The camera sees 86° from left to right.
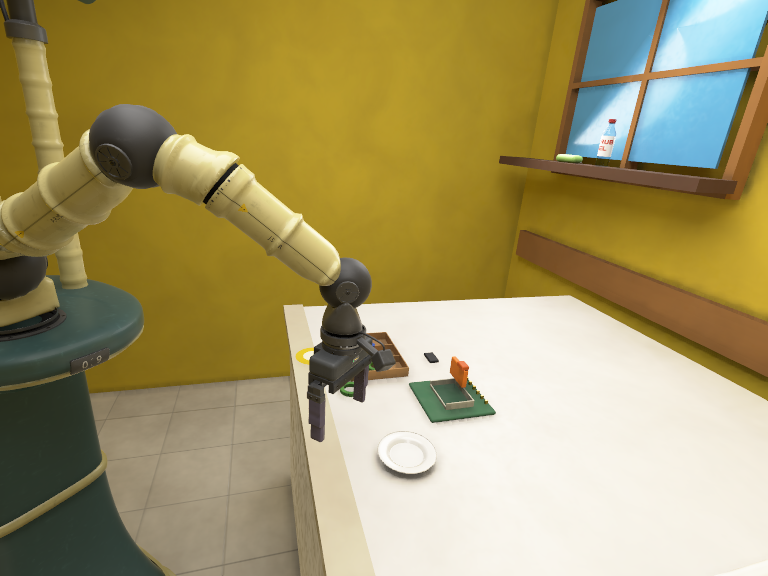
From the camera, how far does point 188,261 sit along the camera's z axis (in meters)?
2.136

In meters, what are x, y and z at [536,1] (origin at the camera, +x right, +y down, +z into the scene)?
(0.799, -1.500, 2.169)

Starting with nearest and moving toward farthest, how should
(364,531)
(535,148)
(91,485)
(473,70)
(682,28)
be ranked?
(364,531), (91,485), (682,28), (473,70), (535,148)

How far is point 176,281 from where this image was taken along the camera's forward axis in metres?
2.154

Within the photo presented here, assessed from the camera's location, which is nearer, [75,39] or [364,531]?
[364,531]

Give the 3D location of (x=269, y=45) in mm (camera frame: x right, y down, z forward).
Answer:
(-527, -1116, 1906)

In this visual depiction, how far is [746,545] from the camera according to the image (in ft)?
2.317

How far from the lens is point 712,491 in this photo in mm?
817

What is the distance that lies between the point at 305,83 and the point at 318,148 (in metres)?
0.302

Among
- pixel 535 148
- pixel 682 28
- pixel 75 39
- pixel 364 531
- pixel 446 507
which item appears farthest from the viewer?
pixel 535 148

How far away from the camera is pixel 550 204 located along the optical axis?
2.260m

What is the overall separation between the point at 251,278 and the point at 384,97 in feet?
3.881

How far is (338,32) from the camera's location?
1965 mm

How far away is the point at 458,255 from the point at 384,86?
105.0 centimetres

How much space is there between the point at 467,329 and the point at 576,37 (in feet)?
5.382

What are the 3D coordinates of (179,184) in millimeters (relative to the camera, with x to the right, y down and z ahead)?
(-246, -124, 498)

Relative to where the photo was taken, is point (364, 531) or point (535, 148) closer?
point (364, 531)

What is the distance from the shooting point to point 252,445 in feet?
6.413

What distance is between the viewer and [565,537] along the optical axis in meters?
0.695

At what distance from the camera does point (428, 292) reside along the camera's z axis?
2.600m

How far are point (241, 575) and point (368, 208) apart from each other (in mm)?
1722

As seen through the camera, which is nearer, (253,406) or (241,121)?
(241,121)

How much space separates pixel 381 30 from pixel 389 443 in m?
1.952
